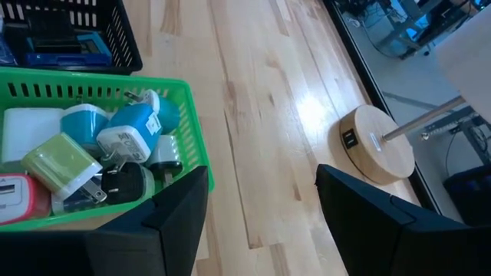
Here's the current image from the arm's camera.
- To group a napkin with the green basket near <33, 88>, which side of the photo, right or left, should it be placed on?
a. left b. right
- a
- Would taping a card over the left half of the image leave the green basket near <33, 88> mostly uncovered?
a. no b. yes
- a
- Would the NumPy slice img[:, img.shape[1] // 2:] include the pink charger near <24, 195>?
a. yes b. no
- b
